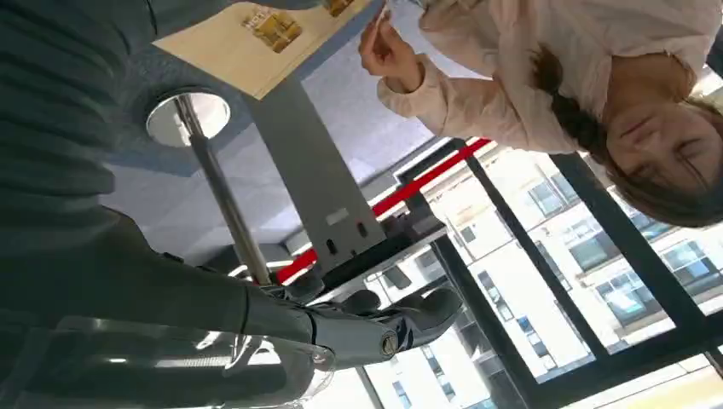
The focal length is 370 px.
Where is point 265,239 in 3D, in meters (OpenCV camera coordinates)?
(-0.866, 0.282, 3.315)

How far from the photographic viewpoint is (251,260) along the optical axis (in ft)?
4.508

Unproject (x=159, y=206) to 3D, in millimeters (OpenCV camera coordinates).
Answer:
(-1136, -6, 2054)

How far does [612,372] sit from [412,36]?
273.2 centimetres

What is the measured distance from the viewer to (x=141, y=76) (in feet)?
4.232

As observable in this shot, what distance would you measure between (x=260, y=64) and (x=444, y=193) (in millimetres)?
3157

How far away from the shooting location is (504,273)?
10.474ft

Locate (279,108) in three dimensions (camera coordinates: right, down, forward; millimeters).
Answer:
(-272, -326, 1210)

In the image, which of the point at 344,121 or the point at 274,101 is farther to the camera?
the point at 344,121

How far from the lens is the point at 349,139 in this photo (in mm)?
2491

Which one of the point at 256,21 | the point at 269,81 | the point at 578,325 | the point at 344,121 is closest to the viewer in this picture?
the point at 256,21

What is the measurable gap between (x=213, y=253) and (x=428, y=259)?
6.333 feet

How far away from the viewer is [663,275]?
2554 mm

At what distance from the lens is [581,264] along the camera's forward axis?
2933 mm

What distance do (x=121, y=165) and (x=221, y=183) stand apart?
0.547m

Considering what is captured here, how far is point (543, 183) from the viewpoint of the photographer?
10.382ft

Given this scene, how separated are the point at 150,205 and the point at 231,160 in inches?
19.90

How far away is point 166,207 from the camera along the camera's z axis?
6.865 ft

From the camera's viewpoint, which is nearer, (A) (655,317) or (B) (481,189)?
(A) (655,317)

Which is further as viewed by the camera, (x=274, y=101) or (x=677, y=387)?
(x=677, y=387)

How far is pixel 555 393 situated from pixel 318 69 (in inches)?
114.50

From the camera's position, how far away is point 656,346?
8.374 feet

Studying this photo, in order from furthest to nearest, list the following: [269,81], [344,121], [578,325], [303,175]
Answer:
[578,325], [344,121], [303,175], [269,81]
